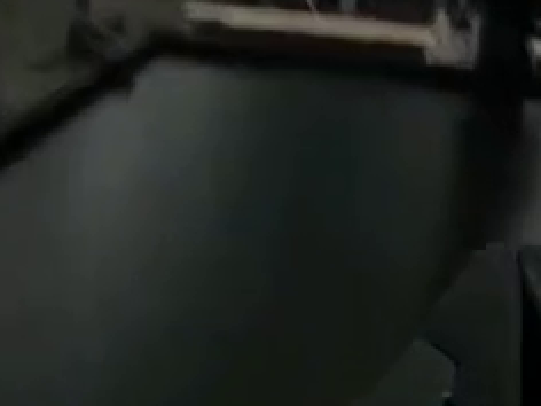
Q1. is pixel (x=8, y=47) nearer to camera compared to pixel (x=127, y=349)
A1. nope

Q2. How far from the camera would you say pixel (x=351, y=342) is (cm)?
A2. approx. 39.3 cm

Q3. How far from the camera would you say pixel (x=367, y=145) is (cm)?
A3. approx. 60.3 cm

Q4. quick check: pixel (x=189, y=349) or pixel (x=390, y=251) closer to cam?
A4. pixel (x=189, y=349)

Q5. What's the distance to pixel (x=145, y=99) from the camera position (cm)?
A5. approx. 69.9 cm

